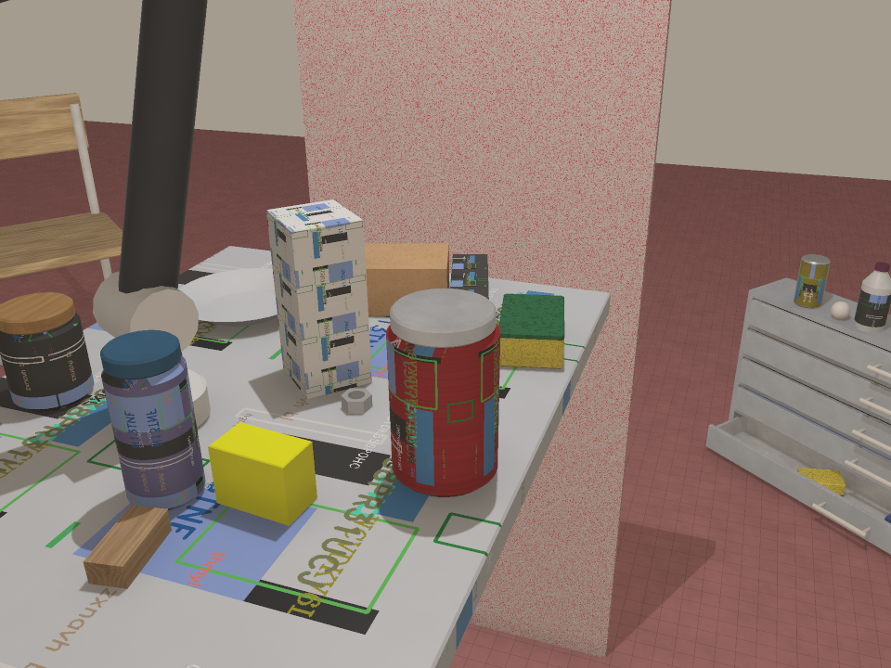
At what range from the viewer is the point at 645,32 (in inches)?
45.70

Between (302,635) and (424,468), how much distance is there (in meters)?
0.166

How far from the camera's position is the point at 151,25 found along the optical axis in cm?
66.0

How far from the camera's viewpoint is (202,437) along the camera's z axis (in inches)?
29.92

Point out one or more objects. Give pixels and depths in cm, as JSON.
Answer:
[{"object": "box", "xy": [321, 296], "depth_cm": 78.3}, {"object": "block", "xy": [264, 472], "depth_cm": 63.2}]

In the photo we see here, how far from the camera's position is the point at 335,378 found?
2.705ft

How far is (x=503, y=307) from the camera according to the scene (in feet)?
3.007

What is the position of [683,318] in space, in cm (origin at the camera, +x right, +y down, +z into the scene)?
(88.1, -5.7, 310.0)

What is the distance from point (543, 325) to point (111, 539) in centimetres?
46.5

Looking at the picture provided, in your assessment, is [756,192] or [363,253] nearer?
[363,253]

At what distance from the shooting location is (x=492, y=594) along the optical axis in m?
1.693

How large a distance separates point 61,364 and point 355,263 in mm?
292

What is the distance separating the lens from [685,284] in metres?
3.398

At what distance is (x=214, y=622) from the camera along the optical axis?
55.6 centimetres

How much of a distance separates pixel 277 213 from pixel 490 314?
267 millimetres

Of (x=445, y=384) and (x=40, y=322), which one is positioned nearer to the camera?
(x=445, y=384)

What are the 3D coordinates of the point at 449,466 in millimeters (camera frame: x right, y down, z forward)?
(3, 104, 656)

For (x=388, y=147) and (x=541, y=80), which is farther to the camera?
(x=388, y=147)
